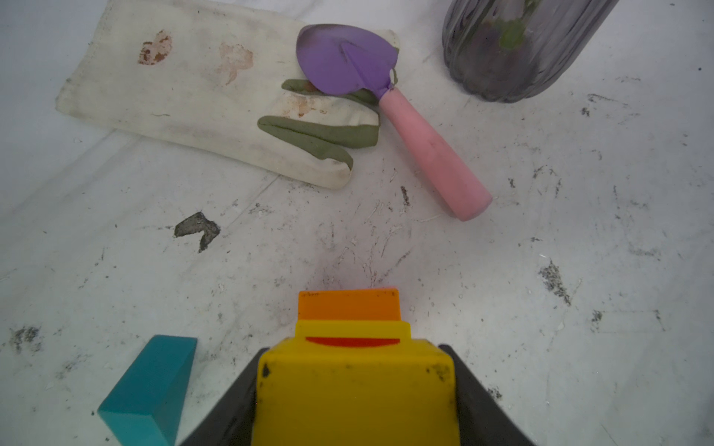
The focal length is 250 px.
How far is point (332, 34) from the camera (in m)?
0.21
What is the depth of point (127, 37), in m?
0.21
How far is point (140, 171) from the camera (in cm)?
19.4
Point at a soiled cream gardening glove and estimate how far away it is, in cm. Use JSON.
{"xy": [187, 73], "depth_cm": 20.6}
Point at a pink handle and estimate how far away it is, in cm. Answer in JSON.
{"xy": [467, 197], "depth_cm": 16.6}
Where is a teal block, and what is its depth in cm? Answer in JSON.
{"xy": [142, 406], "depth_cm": 13.1}
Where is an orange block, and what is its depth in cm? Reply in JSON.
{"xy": [353, 304], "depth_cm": 14.1}
